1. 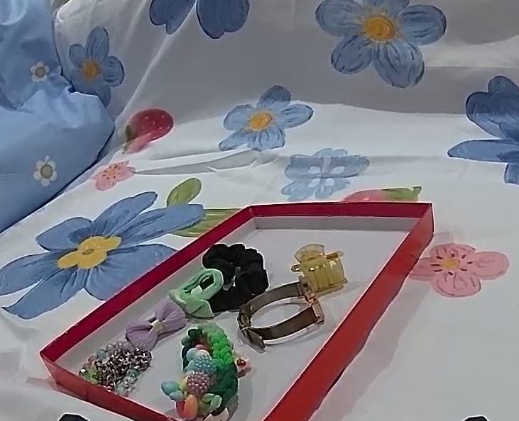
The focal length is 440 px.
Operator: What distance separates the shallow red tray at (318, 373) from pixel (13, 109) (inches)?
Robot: 34.1
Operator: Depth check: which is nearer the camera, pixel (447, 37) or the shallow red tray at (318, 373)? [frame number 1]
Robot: shallow red tray at (318, 373)
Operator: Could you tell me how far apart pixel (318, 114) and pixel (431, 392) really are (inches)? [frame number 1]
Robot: 19.5
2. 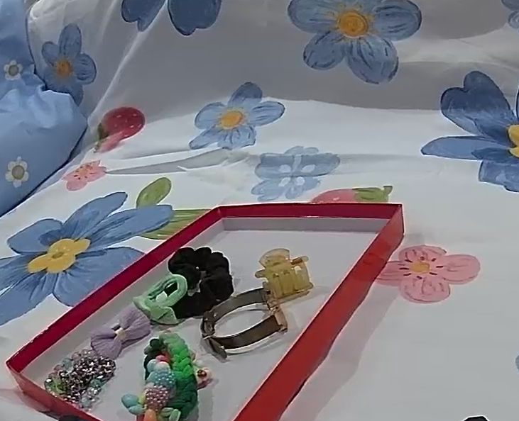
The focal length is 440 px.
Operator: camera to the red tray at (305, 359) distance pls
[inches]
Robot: 9.2
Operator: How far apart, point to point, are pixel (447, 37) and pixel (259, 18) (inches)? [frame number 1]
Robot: 11.1
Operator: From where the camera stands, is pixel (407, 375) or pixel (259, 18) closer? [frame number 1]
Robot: pixel (407, 375)
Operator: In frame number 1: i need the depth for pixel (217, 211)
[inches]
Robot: 21.2
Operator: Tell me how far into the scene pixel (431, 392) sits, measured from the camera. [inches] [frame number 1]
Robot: 8.2
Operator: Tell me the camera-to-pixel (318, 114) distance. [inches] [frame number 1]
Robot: 25.2
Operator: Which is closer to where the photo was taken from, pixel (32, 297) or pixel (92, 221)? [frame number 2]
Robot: pixel (32, 297)
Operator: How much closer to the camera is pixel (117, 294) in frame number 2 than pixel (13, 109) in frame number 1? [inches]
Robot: 16.8
